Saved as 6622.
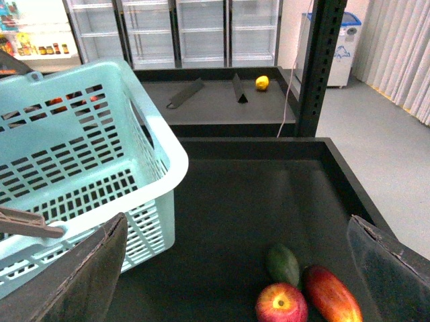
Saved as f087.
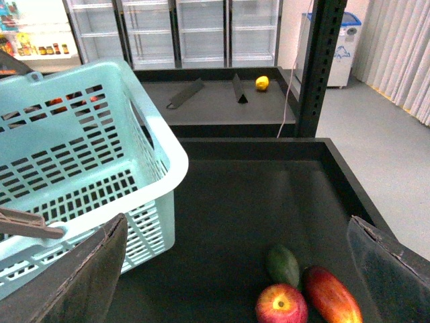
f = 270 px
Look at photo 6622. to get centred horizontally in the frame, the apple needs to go left.
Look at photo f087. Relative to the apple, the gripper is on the left.
